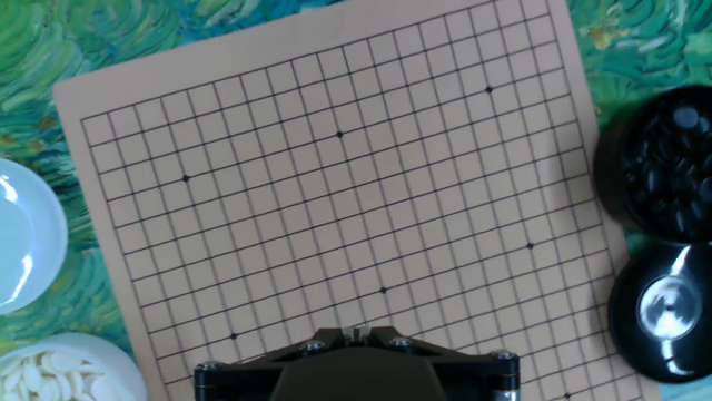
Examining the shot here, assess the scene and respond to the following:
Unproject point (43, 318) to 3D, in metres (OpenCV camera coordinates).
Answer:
(-0.270, 0.094, 0.430)

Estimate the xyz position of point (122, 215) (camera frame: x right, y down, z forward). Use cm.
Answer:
(-20.2, 0.7, 42.9)

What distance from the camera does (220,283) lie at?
0.437 m

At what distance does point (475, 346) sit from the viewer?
17.86 inches

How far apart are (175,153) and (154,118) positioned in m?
0.033

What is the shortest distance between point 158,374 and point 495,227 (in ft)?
1.058

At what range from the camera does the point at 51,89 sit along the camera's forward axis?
41.9cm

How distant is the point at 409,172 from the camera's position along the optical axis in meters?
0.441

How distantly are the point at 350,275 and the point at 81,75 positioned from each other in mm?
282

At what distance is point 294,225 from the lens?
0.438 m

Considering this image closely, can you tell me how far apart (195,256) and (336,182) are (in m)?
0.138

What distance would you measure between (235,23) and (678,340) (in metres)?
0.473

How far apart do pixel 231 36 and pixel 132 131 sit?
0.116 meters

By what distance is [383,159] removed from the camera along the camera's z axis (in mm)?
439

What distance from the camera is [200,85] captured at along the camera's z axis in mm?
426

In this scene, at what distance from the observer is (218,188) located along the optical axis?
0.433 meters

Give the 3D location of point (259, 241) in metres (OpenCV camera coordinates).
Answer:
(-0.088, 0.029, 0.437)

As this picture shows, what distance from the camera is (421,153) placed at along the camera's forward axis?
1.447ft
